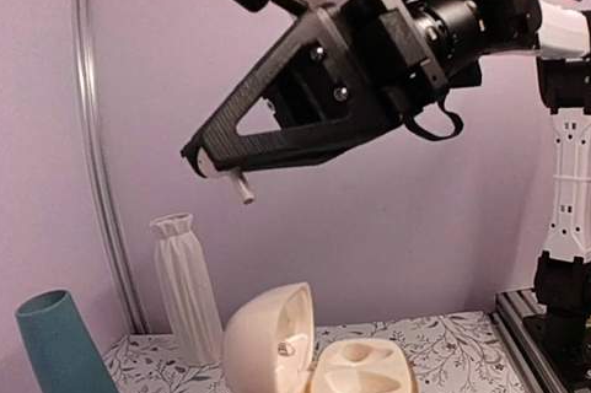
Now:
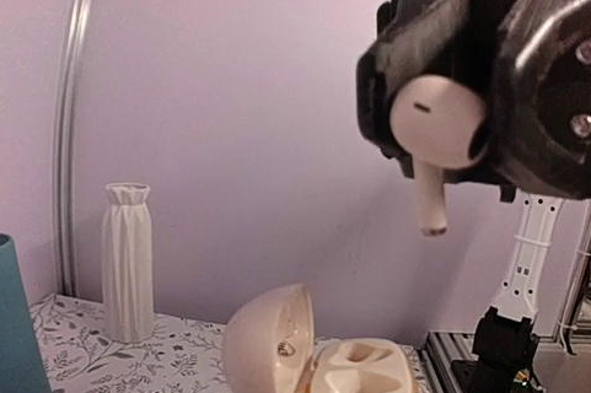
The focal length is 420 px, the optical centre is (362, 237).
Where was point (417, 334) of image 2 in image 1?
[487, 298]
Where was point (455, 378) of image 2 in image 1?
[529, 335]
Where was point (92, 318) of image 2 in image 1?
[167, 350]
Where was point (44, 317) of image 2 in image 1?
[121, 359]
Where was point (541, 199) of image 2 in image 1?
[570, 134]
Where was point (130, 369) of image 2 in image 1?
[210, 389]
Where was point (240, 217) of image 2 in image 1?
[287, 222]
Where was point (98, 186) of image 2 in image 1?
[144, 225]
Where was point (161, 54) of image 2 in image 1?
[173, 87]
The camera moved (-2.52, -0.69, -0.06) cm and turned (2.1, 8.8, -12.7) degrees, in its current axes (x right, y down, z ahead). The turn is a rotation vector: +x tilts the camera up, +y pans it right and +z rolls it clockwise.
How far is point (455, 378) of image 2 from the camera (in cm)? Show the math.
In image 1: (529, 335)
Lens distortion: too large to triangulate
Depth: about 62.5 cm
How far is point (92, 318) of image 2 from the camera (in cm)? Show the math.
In image 1: (167, 350)
Lens distortion: too large to triangulate
Depth: about 61.3 cm
